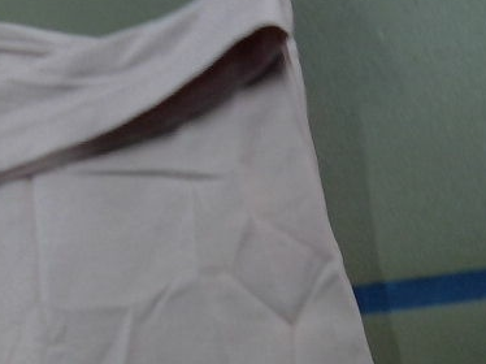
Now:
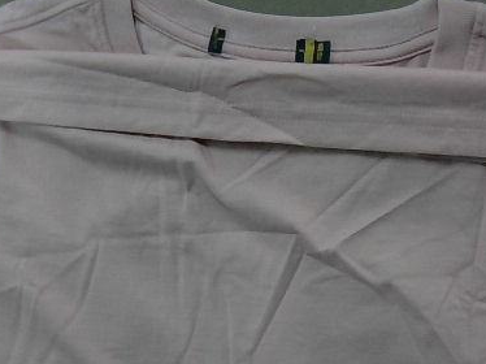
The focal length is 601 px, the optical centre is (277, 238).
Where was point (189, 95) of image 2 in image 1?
out of view
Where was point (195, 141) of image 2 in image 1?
out of view
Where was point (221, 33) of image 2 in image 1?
out of view
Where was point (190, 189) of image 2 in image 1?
out of view
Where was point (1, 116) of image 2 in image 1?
out of view
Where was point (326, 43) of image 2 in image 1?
out of view
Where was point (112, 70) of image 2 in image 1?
out of view
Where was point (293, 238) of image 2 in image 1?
out of view
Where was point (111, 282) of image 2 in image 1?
out of view
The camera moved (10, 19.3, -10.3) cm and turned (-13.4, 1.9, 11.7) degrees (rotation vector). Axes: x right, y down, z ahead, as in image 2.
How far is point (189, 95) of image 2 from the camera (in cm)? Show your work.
In image 1: out of view, so can't triangulate
Depth by eye ≈ 31.4 cm
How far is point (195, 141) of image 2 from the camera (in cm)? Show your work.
In image 1: out of view, so can't triangulate
Depth by eye ≈ 31.9 cm
